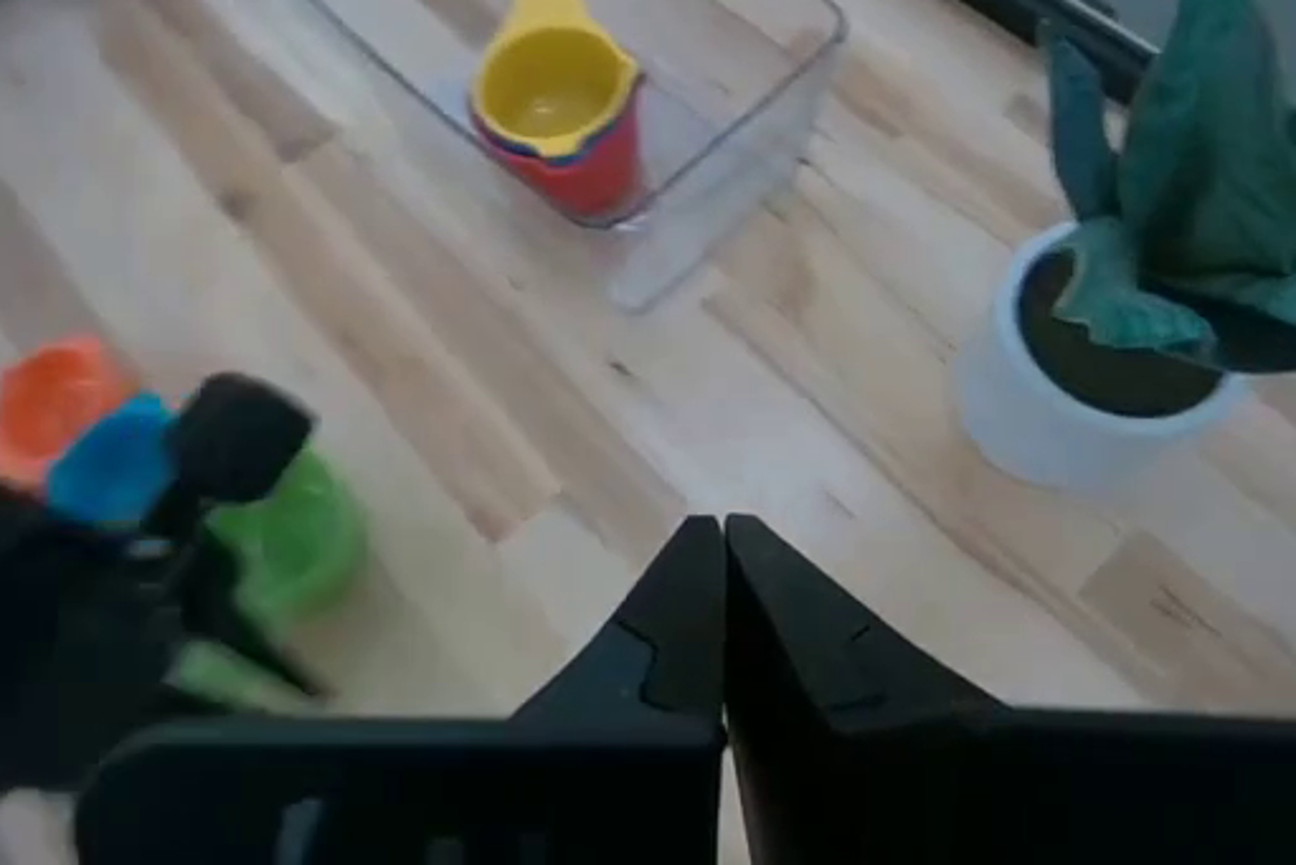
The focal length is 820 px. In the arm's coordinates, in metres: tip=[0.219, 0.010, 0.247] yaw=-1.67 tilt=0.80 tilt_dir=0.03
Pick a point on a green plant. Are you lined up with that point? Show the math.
Green plant: pixel (1249, 244)
Spot straight below the gripper: (743, 717)
Error right in the picture ~ 0.147 m
Error up in the picture ~ 0.109 m
Picture right, in the arm's axes = (cos(yaw), sin(yaw)) = (cos(-1.67), sin(-1.67)) = (-0.099, -0.995)
Picture up, in the arm's axes = (-sin(yaw), cos(yaw)) = (0.995, -0.099)
Move = error right * picture right + error up * picture up = 0.147 * (-0.099, -0.995) + 0.109 * (0.995, -0.099) = (0.094, -0.157) m
Goal = tip + move = (0.219, 0.010) + (0.094, -0.157) = (0.313, -0.147) m
Distance to move = sqrt(0.094**2 + (-0.157)**2) = 0.183 m
Lined up (within 0.02 m)? 0.183 >= 0.02, so no
